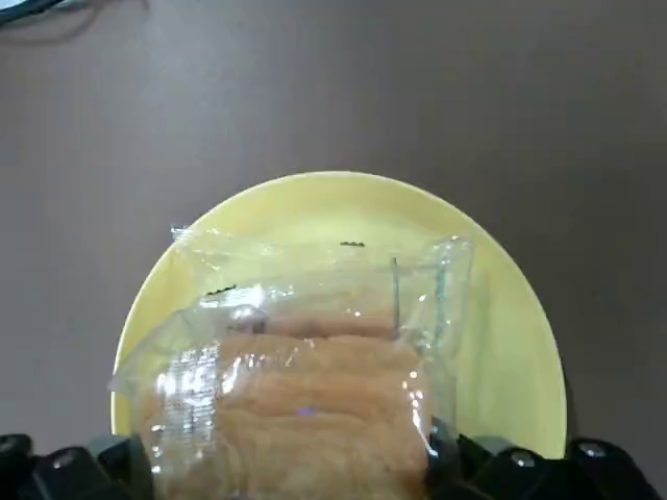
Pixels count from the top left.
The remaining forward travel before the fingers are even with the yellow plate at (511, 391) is 1.0 cm.
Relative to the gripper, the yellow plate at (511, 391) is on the right.
